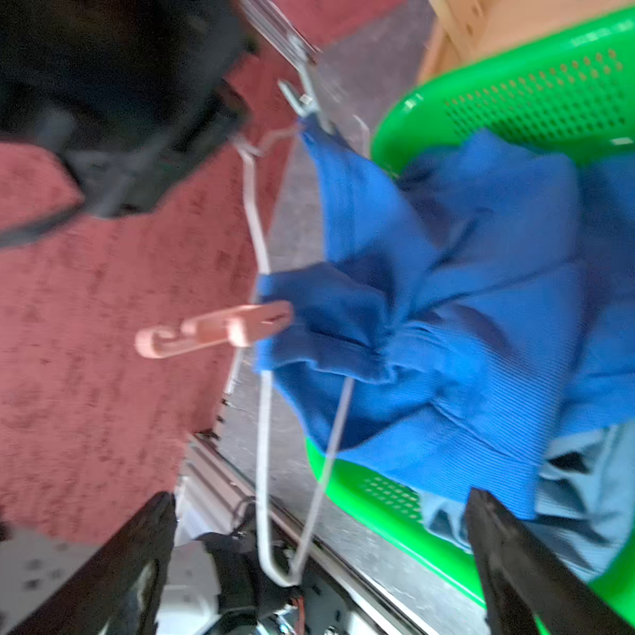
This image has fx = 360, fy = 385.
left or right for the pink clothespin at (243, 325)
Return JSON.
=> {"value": "left"}
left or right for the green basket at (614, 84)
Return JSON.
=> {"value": "right"}
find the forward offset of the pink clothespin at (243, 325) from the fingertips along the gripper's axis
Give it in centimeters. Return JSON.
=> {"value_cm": 8.1}
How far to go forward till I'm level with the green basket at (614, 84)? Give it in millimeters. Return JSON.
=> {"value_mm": 254}
